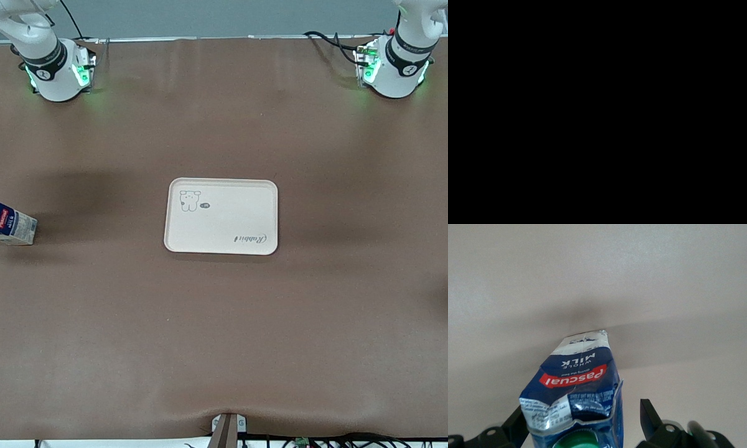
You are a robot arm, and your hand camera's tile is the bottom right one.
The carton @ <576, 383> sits 132 millimetres from the camera.
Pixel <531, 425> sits 115 millimetres from the camera.
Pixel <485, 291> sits 292 millimetres from the camera.
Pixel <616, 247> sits 267 millimetres from the camera.
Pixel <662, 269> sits 274 millimetres from the camera.
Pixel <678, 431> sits 101 millimetres from the camera.
